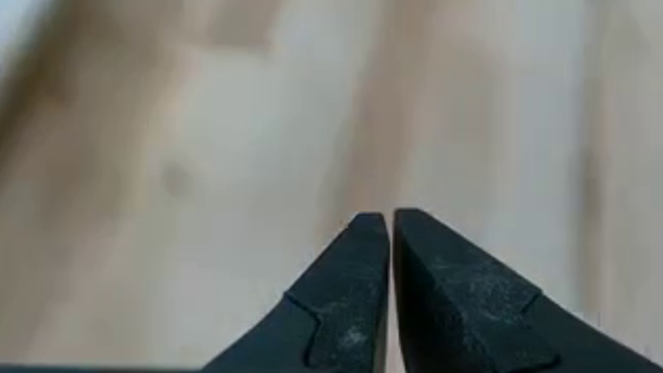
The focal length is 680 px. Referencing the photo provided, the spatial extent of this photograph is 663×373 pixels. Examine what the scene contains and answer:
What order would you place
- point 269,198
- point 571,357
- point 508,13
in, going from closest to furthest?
point 571,357, point 269,198, point 508,13

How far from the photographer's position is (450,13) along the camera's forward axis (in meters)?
0.38

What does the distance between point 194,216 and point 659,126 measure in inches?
8.97

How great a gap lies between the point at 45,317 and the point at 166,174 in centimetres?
8.8

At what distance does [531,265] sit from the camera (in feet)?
0.97

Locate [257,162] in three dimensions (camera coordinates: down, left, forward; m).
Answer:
(-0.013, 0.038, 0.346)

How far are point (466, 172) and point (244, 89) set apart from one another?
0.13m

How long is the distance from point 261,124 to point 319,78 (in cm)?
4.2

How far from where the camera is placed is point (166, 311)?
0.31 m

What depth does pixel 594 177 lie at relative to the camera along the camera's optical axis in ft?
1.03

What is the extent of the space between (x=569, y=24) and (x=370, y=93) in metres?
0.12

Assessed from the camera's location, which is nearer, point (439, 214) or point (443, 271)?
point (443, 271)

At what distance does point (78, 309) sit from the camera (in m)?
0.32

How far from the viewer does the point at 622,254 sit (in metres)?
0.29

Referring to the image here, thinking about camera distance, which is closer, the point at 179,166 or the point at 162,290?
the point at 162,290

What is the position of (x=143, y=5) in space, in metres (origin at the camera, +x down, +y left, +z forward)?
(-0.117, 0.121, 0.426)

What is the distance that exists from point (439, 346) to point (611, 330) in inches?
8.83

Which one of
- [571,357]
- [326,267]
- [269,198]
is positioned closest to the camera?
[571,357]

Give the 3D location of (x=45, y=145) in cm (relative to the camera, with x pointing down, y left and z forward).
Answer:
(-2.3, 15.9, 37.3)

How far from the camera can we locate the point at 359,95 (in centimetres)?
36.1

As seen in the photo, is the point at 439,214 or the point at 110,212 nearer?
the point at 439,214

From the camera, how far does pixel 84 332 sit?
30.9cm

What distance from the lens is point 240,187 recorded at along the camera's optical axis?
0.34 metres
